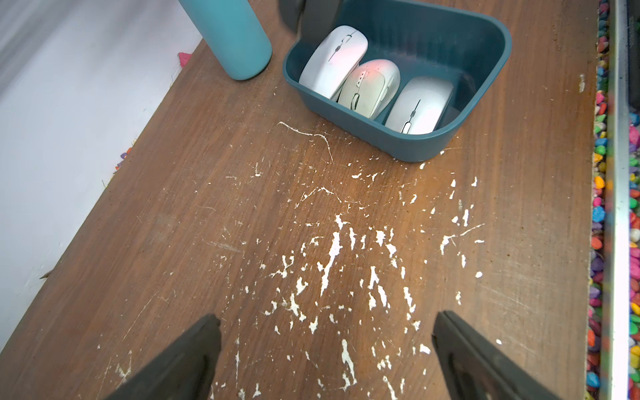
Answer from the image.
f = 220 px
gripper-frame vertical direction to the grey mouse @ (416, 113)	up
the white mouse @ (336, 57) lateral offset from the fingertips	0.8 in to the right
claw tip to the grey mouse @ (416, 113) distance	9.7 in
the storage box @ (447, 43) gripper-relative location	6.2 in to the right, 4.8 in up, 10.6 in forward
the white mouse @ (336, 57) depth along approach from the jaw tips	11.1 in
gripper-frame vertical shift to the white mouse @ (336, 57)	4.3 in up
